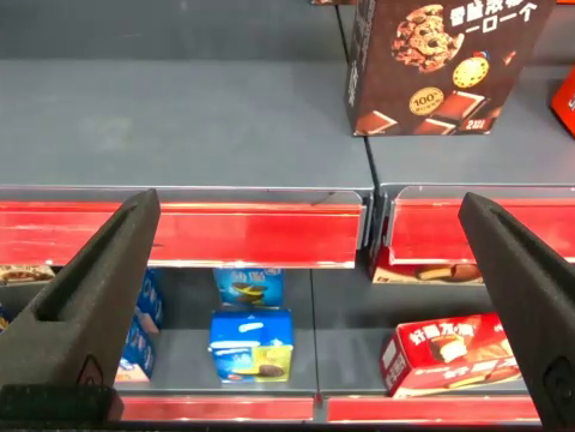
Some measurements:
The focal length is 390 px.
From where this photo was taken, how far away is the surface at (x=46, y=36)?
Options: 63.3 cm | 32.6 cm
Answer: 32.6 cm
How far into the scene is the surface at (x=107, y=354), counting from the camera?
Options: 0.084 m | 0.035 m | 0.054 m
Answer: 0.084 m
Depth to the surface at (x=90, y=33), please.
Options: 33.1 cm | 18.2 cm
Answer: 33.1 cm
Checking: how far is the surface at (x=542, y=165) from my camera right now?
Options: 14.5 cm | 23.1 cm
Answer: 23.1 cm
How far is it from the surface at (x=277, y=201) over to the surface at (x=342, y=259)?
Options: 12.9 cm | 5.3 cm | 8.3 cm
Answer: 5.3 cm
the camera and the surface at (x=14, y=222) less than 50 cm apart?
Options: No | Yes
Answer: Yes
